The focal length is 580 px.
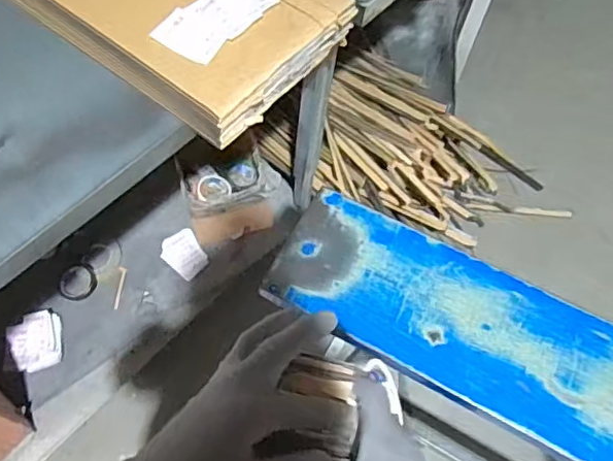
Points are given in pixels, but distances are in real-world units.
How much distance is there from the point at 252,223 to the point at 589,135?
123.6 cm

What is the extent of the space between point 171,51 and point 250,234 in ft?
2.42

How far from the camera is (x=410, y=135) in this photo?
65.18 inches

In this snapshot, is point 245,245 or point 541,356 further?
point 245,245

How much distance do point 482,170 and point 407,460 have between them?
1472mm

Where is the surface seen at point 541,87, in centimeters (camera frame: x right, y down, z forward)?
(81.0, -50.7, 210.4)

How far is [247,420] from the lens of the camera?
1.249ft

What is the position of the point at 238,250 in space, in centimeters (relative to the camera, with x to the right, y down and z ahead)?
(-18.8, 5.1, 152.7)

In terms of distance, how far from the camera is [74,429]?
4.338 ft

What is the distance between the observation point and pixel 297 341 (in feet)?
1.31

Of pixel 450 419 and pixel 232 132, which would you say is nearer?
pixel 232 132

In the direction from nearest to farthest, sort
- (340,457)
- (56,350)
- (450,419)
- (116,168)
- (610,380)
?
(340,457) < (610,380) < (116,168) < (56,350) < (450,419)

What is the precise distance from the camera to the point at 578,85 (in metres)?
2.06

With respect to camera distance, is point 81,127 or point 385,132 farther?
point 385,132

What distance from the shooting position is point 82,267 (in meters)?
1.47

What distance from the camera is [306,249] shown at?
77.9 centimetres

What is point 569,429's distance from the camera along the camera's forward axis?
700mm

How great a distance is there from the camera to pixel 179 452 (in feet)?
1.21

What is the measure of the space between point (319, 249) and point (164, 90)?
350mm

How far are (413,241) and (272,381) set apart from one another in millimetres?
450

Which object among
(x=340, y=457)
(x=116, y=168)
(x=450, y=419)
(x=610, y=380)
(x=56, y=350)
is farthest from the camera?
(x=450, y=419)

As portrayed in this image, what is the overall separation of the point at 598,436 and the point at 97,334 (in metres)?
1.09

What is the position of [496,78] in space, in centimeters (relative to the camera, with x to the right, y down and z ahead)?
(66.8, -54.8, 213.5)
